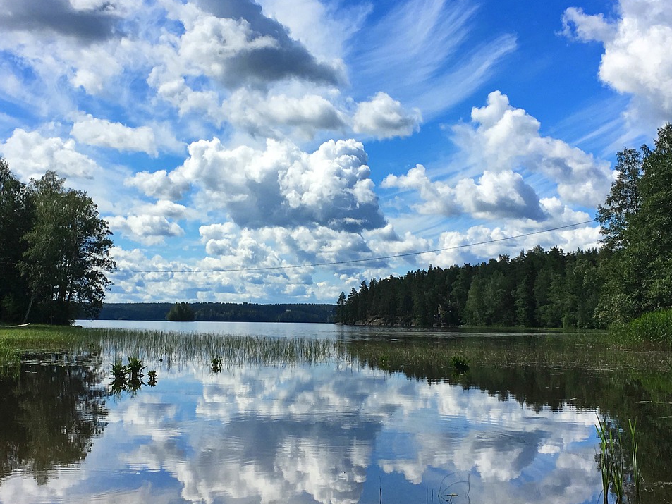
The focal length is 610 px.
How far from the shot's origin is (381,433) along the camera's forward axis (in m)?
12.7

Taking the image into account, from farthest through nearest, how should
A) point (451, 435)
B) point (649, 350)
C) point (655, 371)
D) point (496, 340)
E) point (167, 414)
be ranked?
point (496, 340)
point (649, 350)
point (655, 371)
point (167, 414)
point (451, 435)

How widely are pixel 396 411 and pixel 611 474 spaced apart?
7146 millimetres

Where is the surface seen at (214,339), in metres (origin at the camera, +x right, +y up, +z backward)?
(-8.56, -6.10, -42.72)

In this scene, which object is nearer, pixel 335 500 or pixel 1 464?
pixel 335 500

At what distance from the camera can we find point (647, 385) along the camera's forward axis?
65.9ft

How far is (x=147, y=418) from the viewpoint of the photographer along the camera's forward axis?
1424 cm

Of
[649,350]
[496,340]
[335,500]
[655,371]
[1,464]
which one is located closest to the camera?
[335,500]

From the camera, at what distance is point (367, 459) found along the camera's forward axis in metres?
10.5

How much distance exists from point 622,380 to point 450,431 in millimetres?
11606

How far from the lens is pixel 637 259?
45108 mm

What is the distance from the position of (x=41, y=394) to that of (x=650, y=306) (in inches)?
1628

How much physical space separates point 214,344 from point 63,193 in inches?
1219

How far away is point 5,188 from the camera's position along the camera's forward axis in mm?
60693

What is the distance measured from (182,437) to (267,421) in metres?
2.30

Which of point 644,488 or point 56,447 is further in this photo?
point 56,447

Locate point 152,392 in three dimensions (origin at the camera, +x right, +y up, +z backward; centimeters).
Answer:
(-568, -435, -1889)

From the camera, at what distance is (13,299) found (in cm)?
5828

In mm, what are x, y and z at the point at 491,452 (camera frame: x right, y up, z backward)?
(2811, -3613, -11238)

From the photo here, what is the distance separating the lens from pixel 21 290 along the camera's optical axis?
59.2 m

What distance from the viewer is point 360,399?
1750cm

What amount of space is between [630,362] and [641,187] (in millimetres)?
22323

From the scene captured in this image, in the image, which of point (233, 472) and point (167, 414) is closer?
point (233, 472)
